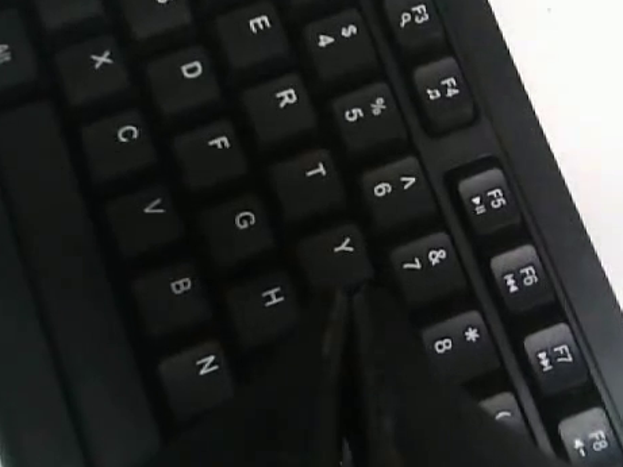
Estimate how far from the lens the spot at (0, 373) is. (in millimeters)
159
Where along the depth axis is the spot at (470, 204), counting from the camera, in millimeters?
154
Give me the direct distance from the spot at (0, 373) to the spot at (470, 204). (in millimeters)
115
Could you check if the spot at (462, 101) is closer to the camera than 100 millimeters? Reply YES or NO.
NO.
What's the z-distance of the spot at (226, 273) from the camera, in millimeters?
156
